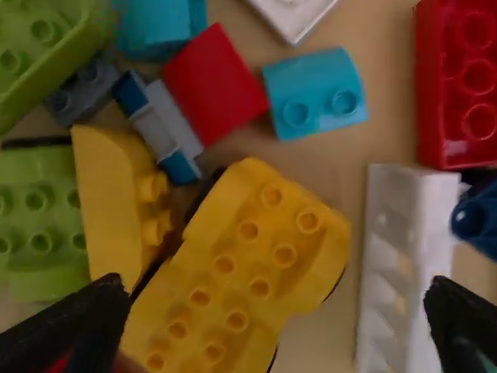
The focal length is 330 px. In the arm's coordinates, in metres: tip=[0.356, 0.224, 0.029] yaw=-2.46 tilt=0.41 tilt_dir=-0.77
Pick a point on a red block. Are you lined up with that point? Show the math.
Red block: pixel (478, 74)
Where the gripper would land: (278, 262)
Gap right in the picture ≈ 0.073 m
Gap up in the picture ≈ 0.069 m
Picture right, in the arm's axes = (cos(yaw), sin(yaw)) = (cos(-2.46), sin(-2.46)) = (-0.777, -0.630)
Picture up, in the arm's axes = (-sin(yaw), cos(yaw)) = (0.630, -0.777)
Move = gap right × picture right + gap up × picture up = 0.073 × (-0.777, -0.630) + 0.069 × (0.630, -0.777) = (-0.013, -0.100) m
Target = tip + move = (0.356, 0.224) + (-0.013, -0.100) = (0.343, 0.124) m
Length of the move = √((-0.013)² + (-0.100)²) = 0.101 m
Lined up (within 0.02 m)? 0.101 ≥ 0.02, so no
